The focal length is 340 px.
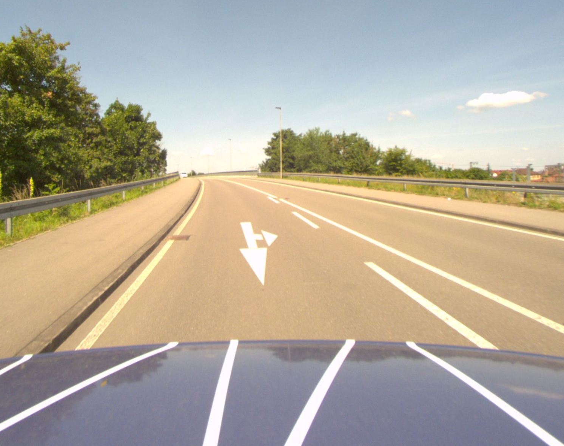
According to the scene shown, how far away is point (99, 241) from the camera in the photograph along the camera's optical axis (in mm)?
7005

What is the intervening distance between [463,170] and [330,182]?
68.0 m

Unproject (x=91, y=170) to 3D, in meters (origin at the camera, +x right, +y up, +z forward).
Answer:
(-10.79, 2.90, 17.93)

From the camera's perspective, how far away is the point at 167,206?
43.6 ft

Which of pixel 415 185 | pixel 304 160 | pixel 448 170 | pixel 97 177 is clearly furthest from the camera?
pixel 448 170

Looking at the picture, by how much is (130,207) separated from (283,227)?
21.7 ft

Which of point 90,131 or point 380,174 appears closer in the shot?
point 90,131

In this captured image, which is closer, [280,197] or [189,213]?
[189,213]

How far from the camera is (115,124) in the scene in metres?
23.2

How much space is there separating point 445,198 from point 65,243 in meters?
14.2

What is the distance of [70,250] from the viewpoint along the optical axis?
619 cm

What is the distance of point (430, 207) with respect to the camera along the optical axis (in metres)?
12.8

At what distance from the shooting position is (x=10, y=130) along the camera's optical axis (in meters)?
9.10

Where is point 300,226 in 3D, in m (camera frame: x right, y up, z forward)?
(0.44, -0.07, 9.65)

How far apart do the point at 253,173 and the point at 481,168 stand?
58665mm

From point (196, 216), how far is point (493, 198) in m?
10.5

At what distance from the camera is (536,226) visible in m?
9.07

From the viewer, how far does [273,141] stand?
53320 millimetres

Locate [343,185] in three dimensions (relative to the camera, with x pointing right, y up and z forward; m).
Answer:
(4.24, 2.77, 25.17)

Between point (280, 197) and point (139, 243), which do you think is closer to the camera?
point (139, 243)

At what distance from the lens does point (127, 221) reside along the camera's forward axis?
9391 mm

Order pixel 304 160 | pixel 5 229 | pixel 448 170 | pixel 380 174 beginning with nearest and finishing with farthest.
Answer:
pixel 5 229
pixel 380 174
pixel 304 160
pixel 448 170

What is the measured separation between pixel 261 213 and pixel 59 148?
25.5ft
